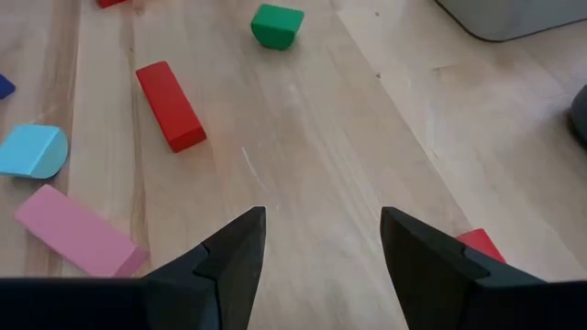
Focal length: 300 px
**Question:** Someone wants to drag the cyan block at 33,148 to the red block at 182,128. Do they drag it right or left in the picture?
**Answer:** right

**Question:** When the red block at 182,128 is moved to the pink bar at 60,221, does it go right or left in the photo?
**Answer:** left

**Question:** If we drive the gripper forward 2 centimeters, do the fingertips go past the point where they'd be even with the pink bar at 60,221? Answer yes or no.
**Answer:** No.

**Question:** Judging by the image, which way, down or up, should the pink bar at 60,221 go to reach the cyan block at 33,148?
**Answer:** up

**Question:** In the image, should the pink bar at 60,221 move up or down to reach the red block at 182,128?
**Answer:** up

